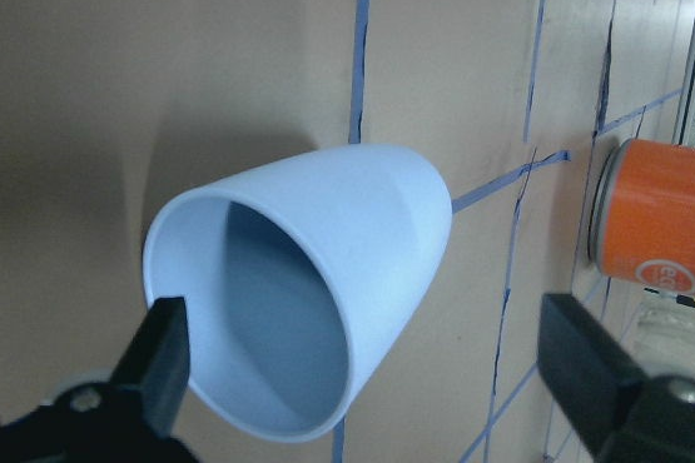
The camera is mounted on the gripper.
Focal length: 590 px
1. Width across the cup near (365, 228), please. I need it in centimetres. Format: JSON
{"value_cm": 7.4}
2. Give the depth of the cup near (365, 228) relative to the camera. I need it in centimetres. Format: JSON
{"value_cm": 17.0}
